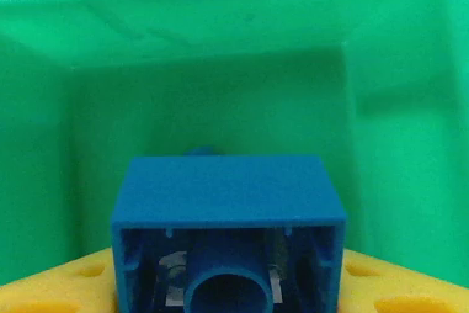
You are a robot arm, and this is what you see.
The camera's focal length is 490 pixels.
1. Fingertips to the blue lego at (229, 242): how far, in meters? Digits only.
0.022
